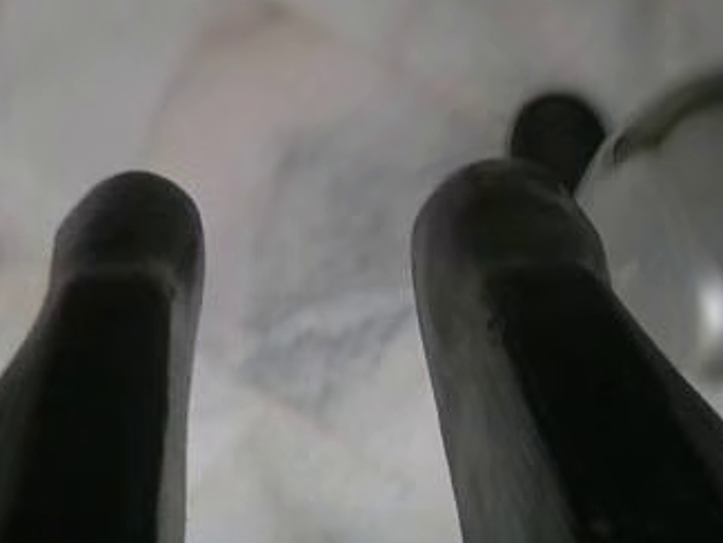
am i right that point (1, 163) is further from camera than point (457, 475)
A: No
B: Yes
B
